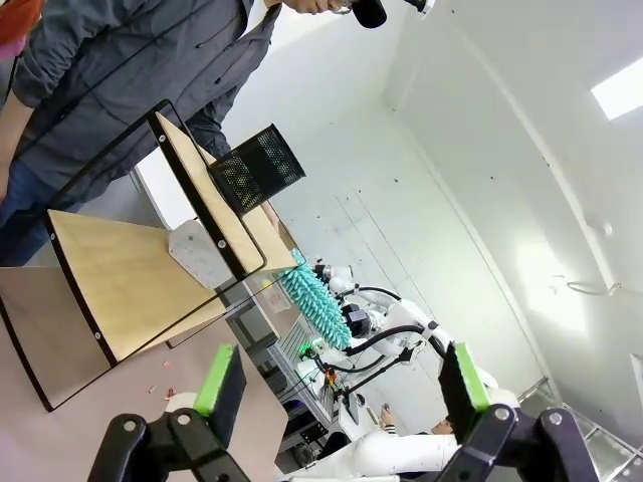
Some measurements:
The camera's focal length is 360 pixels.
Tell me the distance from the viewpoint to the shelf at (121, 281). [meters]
Approximately 0.429 m.
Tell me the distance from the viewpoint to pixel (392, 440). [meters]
Approximately 0.879 m.
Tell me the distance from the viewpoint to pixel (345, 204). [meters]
Approximately 3.575 m.
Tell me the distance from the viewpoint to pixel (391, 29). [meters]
Approximately 2.254 m.
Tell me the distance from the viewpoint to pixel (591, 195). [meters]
Approximately 1.648 m.
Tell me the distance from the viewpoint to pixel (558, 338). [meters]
Approximately 2.861 m.
